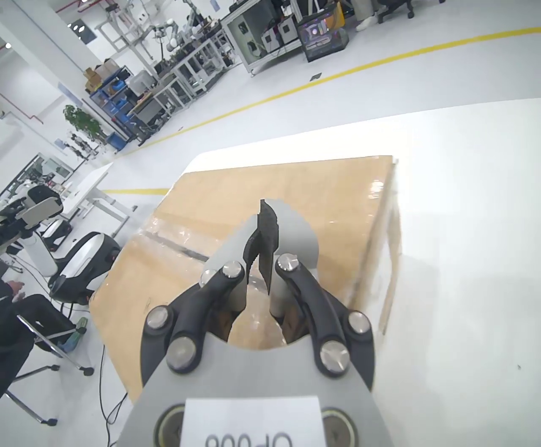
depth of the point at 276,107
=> ~214.0 cm
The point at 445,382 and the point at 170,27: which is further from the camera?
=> The point at 170,27
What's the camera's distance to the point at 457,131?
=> ~29.5 cm
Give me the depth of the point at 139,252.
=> ~26.4 cm
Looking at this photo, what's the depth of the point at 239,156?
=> ~63.8 cm
